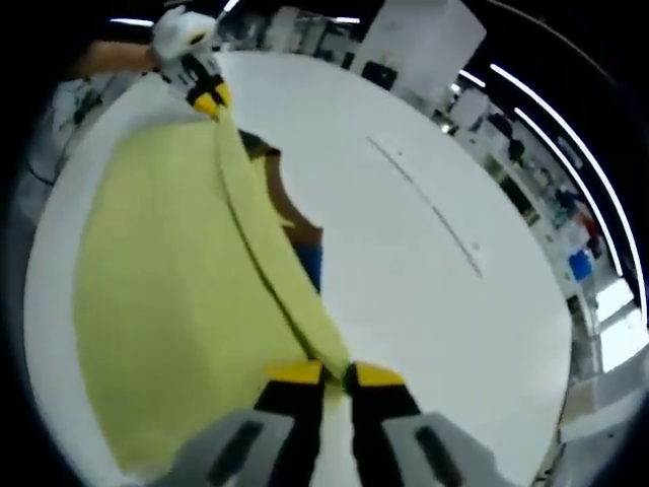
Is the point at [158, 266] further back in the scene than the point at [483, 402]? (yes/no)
no

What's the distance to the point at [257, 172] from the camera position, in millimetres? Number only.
186

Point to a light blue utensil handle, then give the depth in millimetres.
not found

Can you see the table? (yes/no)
yes

